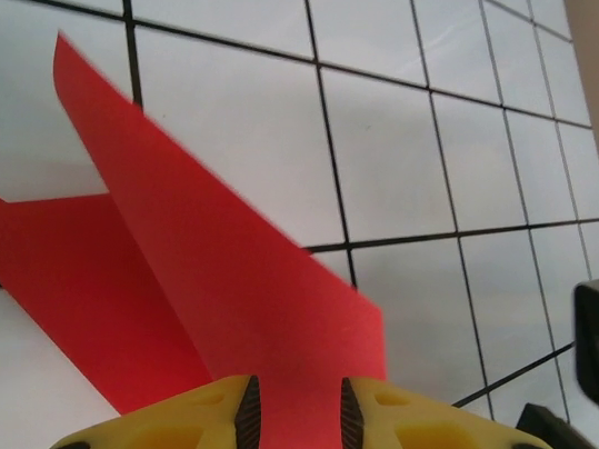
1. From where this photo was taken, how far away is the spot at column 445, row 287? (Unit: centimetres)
Approx. 26.9 centimetres
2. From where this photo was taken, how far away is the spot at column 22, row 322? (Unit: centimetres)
Approx. 13.6 centimetres
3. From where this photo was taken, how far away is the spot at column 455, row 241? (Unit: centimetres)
Approx. 28.5 centimetres
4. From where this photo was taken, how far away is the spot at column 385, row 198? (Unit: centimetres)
Approx. 25.2 centimetres
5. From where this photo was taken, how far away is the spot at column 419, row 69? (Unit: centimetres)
Approx. 29.9 centimetres
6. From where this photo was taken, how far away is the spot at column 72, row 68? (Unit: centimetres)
Approx. 15.7 centimetres
